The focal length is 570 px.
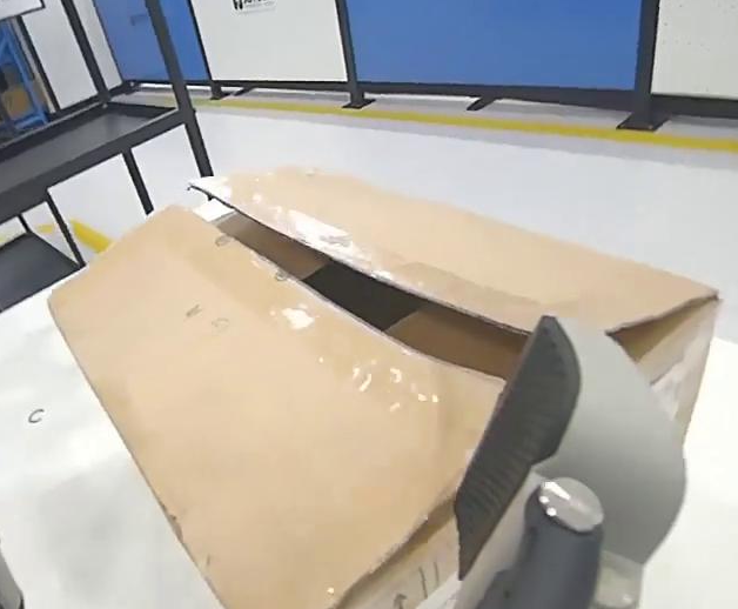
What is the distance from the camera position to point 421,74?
2915 mm

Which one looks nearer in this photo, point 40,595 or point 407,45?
point 40,595

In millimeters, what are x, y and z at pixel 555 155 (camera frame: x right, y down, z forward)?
(669, -518, 2240)

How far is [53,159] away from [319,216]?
731mm

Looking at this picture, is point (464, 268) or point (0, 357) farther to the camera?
point (0, 357)

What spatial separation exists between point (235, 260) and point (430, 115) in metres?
2.632

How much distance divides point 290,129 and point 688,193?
6.124 feet

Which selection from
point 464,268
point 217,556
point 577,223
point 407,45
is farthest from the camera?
point 407,45

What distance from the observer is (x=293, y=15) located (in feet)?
10.434

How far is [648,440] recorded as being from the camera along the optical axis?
0.088 meters

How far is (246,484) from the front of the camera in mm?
214

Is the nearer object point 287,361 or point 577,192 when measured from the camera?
point 287,361

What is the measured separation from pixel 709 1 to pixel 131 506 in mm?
2367

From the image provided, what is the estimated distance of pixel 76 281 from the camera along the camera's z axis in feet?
1.200

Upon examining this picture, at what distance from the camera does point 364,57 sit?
10.115 feet

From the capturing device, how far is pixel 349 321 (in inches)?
10.33

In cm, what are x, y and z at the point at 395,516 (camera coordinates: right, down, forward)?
(0.7, 7.2, 19.2)

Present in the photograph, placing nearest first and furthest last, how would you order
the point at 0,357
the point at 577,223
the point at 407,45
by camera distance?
the point at 0,357 < the point at 577,223 < the point at 407,45

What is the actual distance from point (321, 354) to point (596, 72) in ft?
8.222

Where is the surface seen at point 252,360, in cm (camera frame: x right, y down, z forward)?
(-5.6, 3.0, 26.0)

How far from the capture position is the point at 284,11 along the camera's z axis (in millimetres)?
3192

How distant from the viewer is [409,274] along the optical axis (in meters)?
0.285

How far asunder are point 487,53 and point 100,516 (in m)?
2.659
